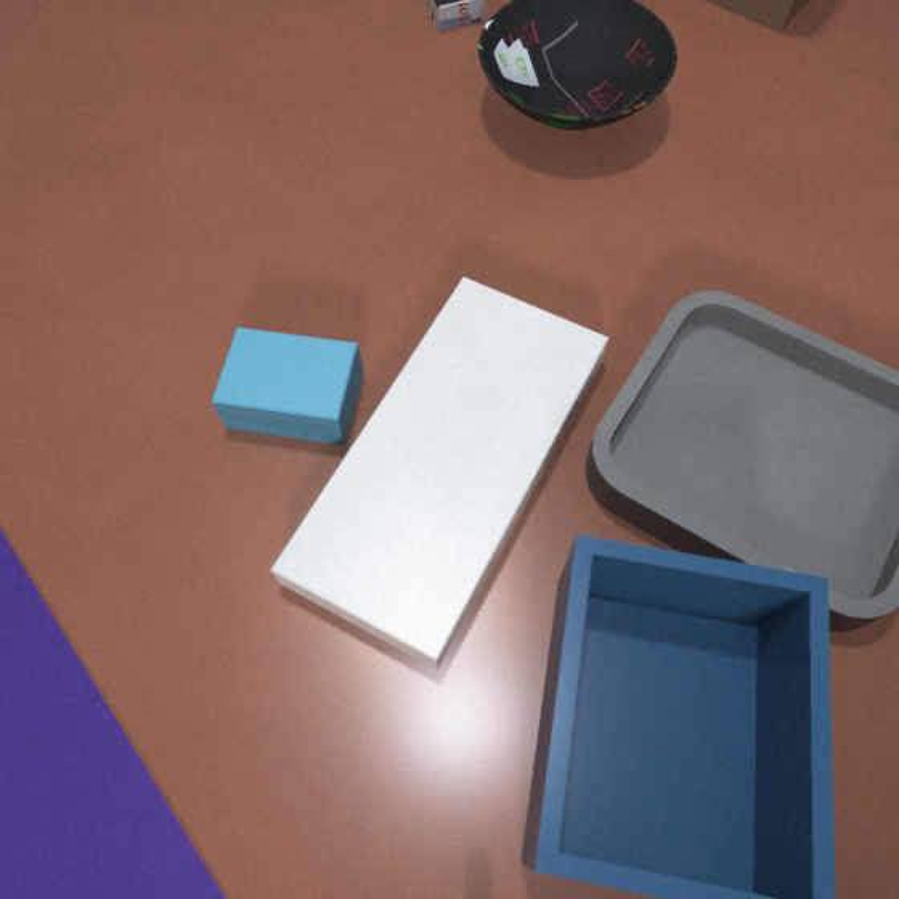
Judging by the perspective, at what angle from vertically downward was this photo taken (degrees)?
26 degrees
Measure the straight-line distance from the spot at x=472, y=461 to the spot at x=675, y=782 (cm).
14.0 cm
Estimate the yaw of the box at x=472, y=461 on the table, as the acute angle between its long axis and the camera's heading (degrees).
30 degrees
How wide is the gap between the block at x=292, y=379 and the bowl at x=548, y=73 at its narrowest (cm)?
15.5 cm
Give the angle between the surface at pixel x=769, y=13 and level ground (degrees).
90 degrees
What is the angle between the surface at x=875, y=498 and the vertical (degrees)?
90 degrees
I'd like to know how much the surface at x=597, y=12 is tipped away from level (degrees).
52 degrees
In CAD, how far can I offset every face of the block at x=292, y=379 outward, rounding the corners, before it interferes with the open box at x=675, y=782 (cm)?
11.0 cm
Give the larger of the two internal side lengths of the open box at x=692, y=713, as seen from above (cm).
9.1 cm
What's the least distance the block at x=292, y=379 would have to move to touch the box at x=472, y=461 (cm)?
0.9 cm
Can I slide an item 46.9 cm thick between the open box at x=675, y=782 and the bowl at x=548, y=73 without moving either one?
no
